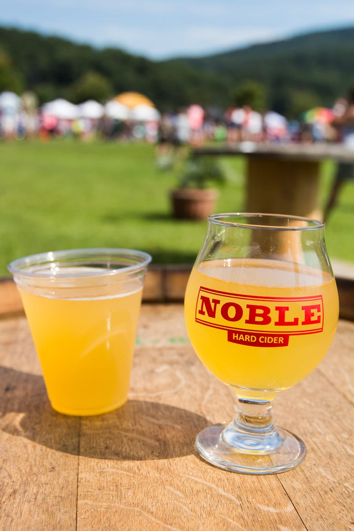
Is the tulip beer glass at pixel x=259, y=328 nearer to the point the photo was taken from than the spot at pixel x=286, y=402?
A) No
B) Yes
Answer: B
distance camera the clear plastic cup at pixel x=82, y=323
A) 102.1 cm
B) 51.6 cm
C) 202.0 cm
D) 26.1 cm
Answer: B
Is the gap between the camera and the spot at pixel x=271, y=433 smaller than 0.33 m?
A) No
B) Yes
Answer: A
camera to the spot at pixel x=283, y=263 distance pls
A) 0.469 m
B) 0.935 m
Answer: A
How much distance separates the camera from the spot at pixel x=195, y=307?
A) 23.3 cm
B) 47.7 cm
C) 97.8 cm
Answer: B
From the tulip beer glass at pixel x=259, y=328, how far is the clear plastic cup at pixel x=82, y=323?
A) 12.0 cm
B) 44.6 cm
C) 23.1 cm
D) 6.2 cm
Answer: A
